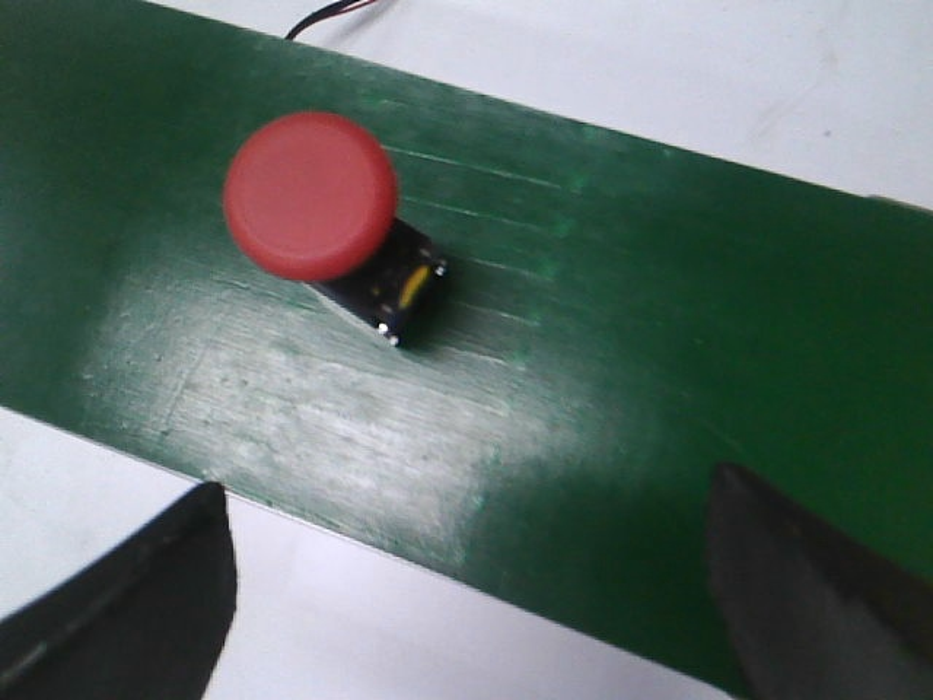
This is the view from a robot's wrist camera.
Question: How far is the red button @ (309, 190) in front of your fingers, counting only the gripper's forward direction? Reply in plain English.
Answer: The axial distance from the jaws to the red button @ (309, 190) is 1.8 inches.

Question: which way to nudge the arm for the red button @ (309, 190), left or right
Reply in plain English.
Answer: To bring the tool in line with the red button @ (309, 190), nudge it left.

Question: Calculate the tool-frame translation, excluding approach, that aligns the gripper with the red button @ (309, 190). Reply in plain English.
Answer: To center the red button @ (309, 190) on the tool axis, the gripper moves 1.3 inches to the left and 1.9 inches up.

